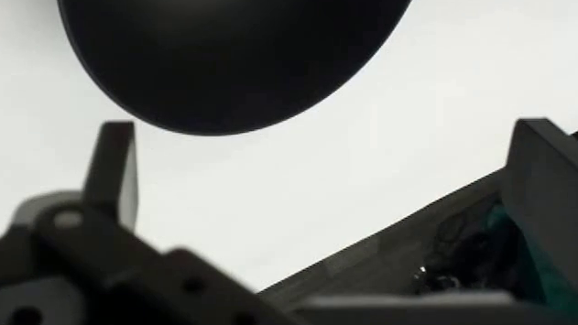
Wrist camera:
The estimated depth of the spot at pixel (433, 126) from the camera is 51 cm.
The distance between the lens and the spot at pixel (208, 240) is 47 cm.
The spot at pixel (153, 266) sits 9 cm from the camera.
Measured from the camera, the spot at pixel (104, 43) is 29 cm away.
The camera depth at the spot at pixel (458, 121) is 52 cm.
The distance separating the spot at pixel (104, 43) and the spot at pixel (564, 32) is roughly 35 cm.
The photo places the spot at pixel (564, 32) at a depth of 50 cm.
